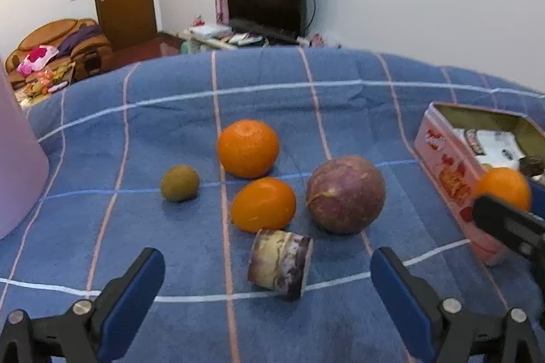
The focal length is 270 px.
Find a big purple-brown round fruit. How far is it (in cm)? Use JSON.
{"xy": [345, 193], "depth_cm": 14.3}
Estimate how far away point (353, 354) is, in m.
0.111
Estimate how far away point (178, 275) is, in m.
0.147
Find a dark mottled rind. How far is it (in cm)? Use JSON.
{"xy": [280, 263], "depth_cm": 12.5}
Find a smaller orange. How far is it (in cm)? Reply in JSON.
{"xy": [263, 204], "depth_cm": 15.8}
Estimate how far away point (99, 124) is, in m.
0.229
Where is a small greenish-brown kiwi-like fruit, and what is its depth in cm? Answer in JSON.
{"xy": [180, 183], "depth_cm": 18.2}
